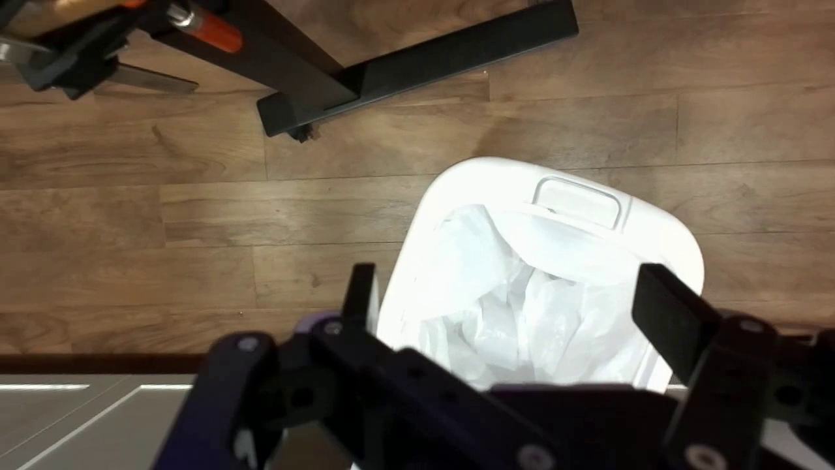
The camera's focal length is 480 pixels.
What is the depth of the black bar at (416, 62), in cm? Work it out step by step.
Physical size ~ 7.7 cm
Edge pixels: (411, 46), (424, 84)
Apparent size = sqrt((424 - 411)**2 + (84 - 46)**2) = 40 px
Distance from the camera = focal length * physical size / apparent size = 480 * 7.7 / 40 = 92.4 cm
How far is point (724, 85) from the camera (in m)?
0.998
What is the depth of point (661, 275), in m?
0.147
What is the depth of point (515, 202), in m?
0.486
